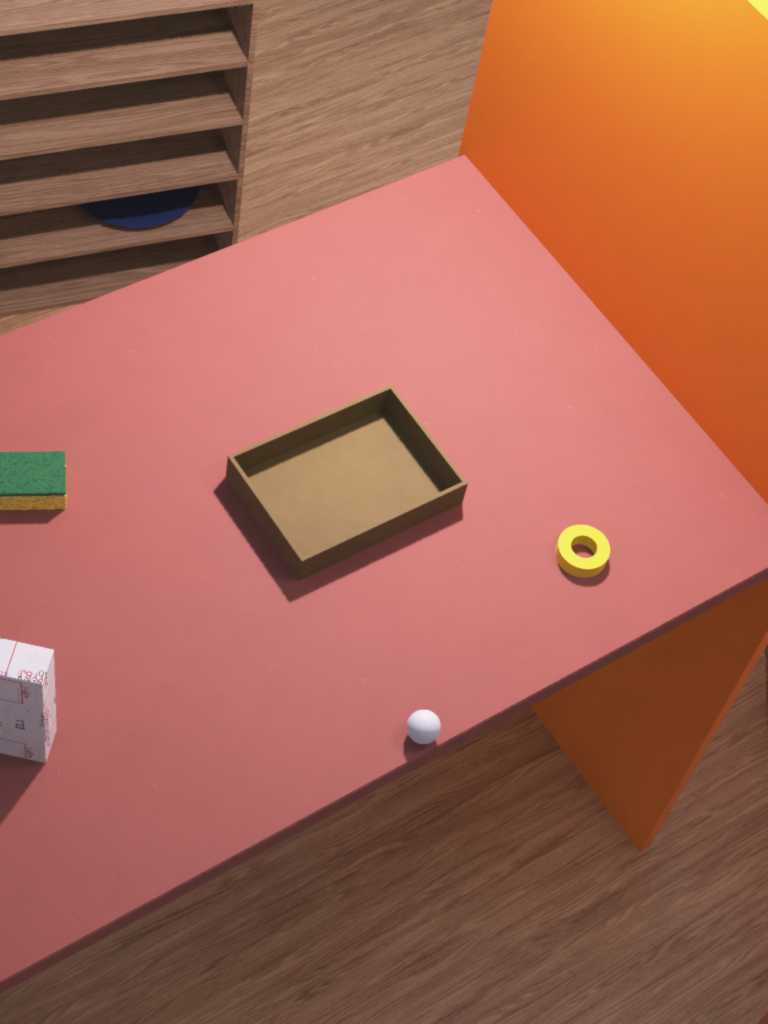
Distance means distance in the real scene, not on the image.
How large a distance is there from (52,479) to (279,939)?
968 mm

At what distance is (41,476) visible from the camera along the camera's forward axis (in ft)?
6.96

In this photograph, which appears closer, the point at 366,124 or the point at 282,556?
the point at 282,556

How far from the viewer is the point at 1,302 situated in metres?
3.38

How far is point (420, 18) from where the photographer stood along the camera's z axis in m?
3.97

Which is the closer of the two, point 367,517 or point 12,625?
point 12,625

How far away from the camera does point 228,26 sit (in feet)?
10.19

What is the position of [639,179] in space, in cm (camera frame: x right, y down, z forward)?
(30.3, -39.4, 223.0)

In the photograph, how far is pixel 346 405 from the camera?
2.23 m

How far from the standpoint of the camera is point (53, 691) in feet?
6.25

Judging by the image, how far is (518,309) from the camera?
7.875 feet

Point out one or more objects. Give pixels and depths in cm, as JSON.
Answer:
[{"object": "tray", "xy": [345, 481], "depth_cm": 221.0}]

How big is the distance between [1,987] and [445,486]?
771 millimetres

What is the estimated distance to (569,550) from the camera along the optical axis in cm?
217.5

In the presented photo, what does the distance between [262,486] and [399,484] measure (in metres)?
0.16

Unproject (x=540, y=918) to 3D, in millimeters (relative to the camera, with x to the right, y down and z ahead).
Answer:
(238, 617, 2857)

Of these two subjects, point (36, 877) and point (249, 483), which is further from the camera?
point (249, 483)

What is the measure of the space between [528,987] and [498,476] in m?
0.93
